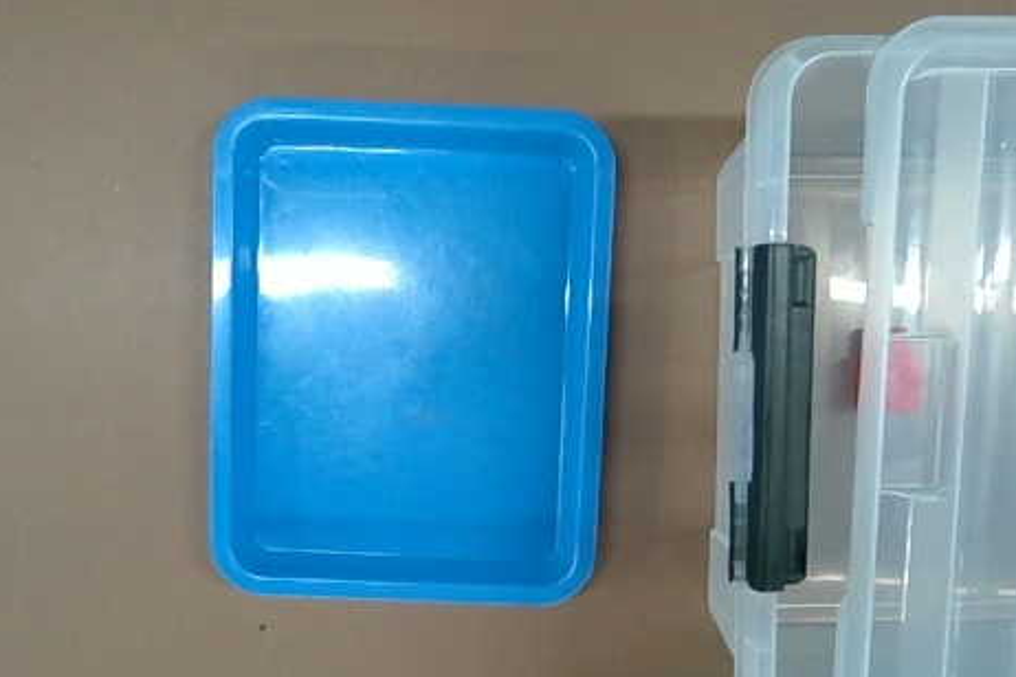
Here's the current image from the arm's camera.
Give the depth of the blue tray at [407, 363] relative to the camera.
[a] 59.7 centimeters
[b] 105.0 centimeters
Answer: a
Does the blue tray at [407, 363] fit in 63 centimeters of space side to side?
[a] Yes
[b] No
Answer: a
